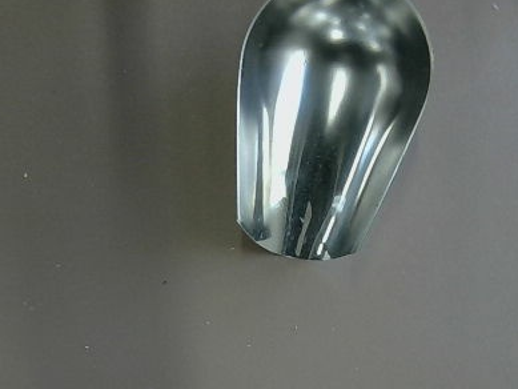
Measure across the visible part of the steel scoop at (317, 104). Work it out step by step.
Real size ≈ 9.5 cm
Edge pixels: (237, 102), (423, 108)
Apparent size = √((423 − 237)² + (108 − 102)²) = 186 px
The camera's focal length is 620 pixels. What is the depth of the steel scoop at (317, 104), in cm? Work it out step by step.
Distance = focal length × real size / apparent size = 620 × 9.5 / 186 = 31.7 cm
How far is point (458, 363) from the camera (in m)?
0.356
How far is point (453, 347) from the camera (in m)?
0.356
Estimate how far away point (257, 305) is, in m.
0.351
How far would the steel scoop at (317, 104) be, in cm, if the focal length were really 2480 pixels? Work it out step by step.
Distance = focal length × real size / apparent size = 2480 × 9.5 / 186 = 126.7 cm
